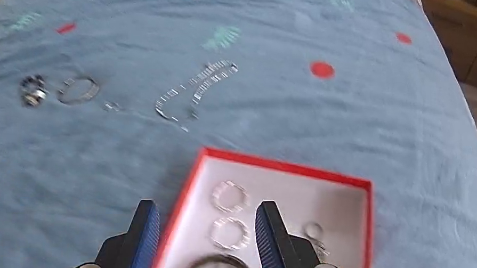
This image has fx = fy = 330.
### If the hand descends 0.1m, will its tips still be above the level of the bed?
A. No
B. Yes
B.

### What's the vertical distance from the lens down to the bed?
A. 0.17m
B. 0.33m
B.

